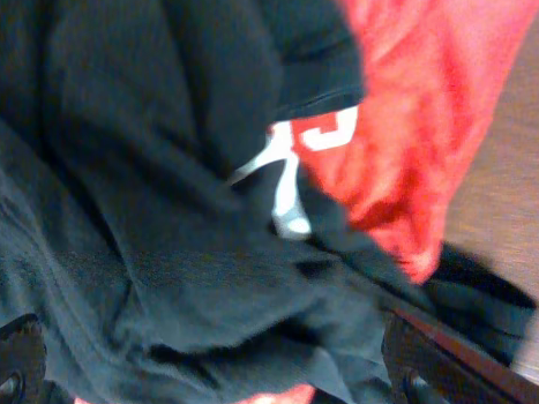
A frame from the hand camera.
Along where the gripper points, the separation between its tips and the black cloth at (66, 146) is 3 inches.
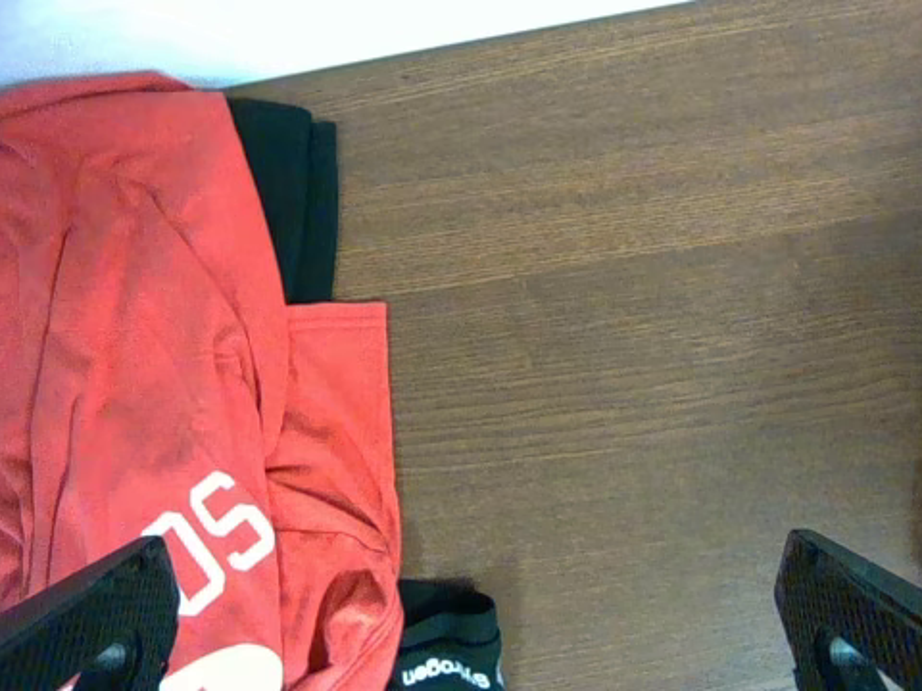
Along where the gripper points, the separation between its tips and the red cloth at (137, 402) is 9 inches.
